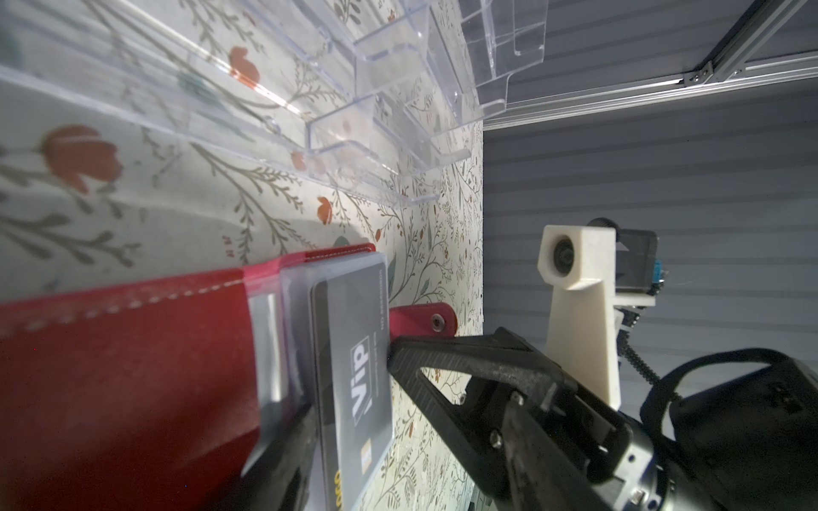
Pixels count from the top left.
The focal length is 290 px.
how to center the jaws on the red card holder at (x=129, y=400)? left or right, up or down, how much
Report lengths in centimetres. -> 5.7 cm to the left and 3.7 cm up in the tool frame.
